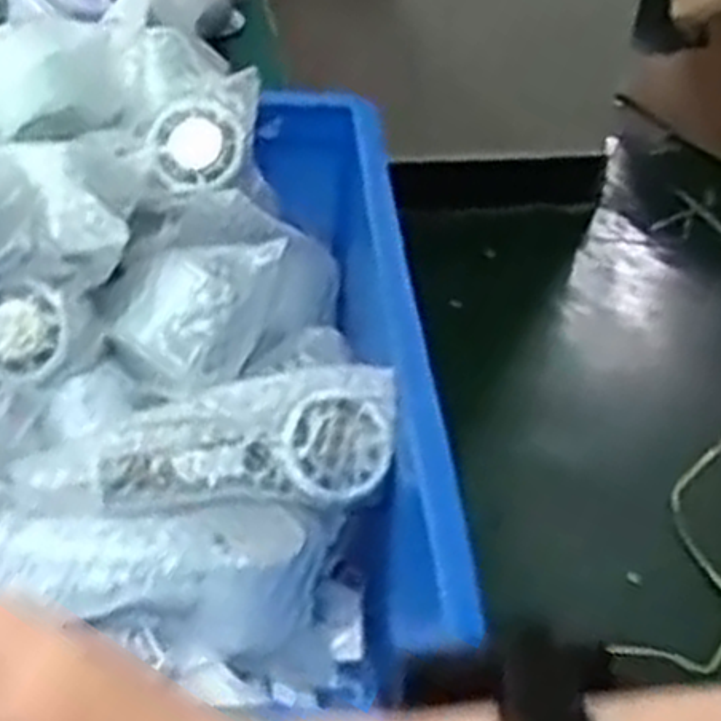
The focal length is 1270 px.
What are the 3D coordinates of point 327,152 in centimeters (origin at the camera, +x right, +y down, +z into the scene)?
(-2.2, -13.9, 84.1)

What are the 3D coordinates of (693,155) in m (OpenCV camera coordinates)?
(0.629, -0.392, 2.465)

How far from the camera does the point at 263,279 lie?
0.679m

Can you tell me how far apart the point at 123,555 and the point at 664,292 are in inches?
68.51

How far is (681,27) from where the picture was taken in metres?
2.477

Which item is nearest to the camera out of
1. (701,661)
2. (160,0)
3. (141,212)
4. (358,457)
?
(358,457)

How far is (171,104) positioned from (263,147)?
12.4cm

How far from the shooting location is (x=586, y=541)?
1.696 meters

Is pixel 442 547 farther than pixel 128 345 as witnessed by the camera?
No

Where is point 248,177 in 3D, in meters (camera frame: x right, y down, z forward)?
(-0.068, -0.110, 0.761)

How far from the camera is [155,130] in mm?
718

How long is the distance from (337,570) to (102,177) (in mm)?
253

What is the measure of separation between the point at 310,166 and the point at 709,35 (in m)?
1.796

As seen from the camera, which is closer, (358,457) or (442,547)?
(442,547)

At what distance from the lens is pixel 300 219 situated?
870 mm

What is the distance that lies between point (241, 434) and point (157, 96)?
22.3 cm

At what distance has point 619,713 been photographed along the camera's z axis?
0.405 meters

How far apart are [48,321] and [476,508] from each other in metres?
1.606

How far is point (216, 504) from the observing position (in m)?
0.628

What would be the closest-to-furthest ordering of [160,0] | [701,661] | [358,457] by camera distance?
[358,457] < [160,0] < [701,661]

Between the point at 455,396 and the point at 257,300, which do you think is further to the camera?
the point at 455,396

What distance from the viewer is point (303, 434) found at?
63.9 cm

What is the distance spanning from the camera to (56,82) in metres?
0.722
